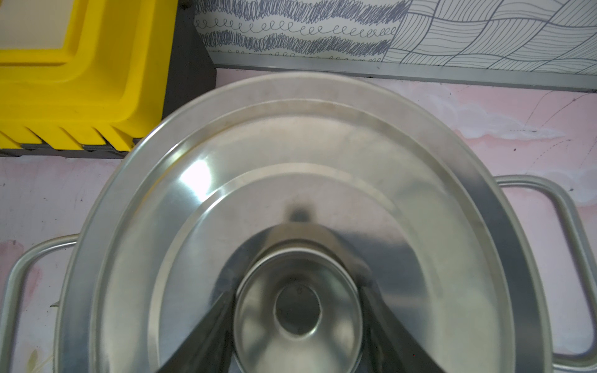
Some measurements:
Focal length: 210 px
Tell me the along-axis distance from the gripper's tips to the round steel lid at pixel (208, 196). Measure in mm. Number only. 42
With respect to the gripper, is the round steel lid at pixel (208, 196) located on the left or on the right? left
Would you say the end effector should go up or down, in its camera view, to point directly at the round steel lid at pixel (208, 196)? up
